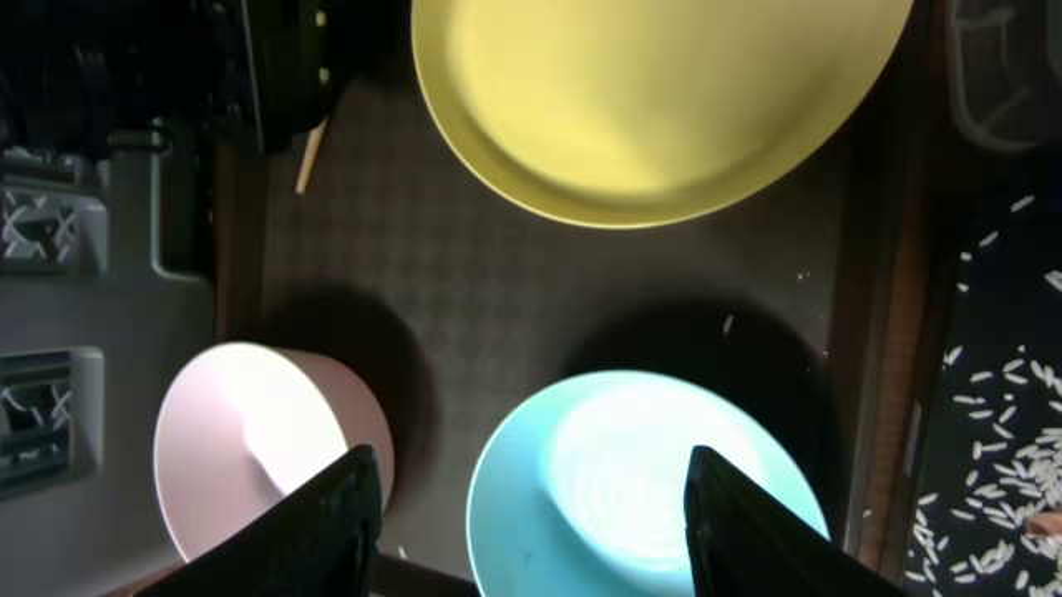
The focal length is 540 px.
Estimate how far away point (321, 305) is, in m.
0.277
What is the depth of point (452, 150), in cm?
24.8
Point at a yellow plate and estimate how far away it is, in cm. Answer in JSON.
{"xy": [628, 110], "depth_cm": 21.6}
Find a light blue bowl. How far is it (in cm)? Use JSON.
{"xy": [536, 554], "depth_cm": 21.6}
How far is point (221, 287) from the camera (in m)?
0.300
